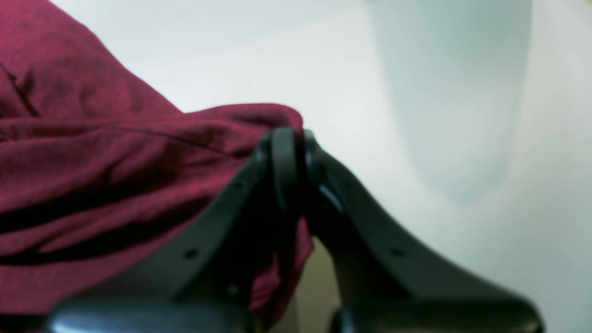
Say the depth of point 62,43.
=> 5.4 inches.
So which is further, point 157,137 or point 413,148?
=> Point 413,148.
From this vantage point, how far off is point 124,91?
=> 5.4 inches.
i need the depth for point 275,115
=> 5.4 inches.
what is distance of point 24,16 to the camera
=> 5.6 inches.
